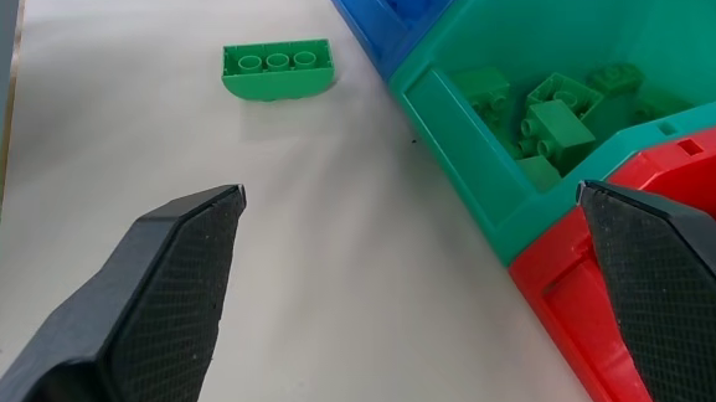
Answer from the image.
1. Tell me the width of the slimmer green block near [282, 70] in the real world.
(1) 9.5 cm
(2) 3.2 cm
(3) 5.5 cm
2
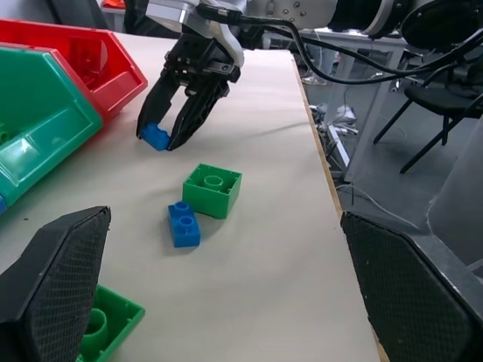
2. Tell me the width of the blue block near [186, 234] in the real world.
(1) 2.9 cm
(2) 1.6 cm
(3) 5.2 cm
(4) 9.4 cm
2
